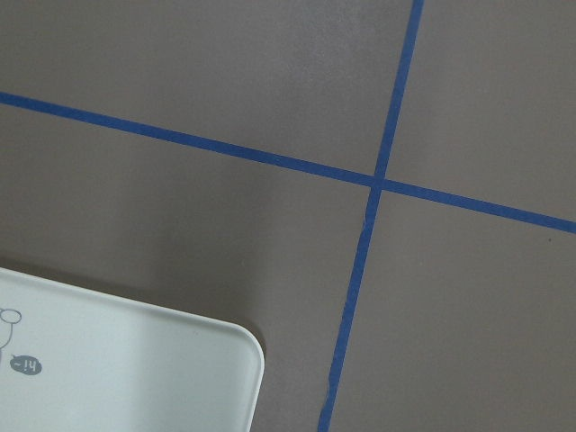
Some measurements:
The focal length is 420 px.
[INFO] depth to the spot at (x=345, y=124): 37.7 centimetres.
[INFO] depth to the spot at (x=230, y=233): 37.4 centimetres.
[INFO] depth to the spot at (x=265, y=293): 37.2 centimetres.
[INFO] depth to the spot at (x=429, y=400): 37.1 centimetres.
[INFO] depth to the spot at (x=188, y=316): 36.5 centimetres.
[INFO] depth to the spot at (x=274, y=316): 37.2 centimetres.
[INFO] the spot at (x=22, y=288) distance from lens: 36.6 centimetres.
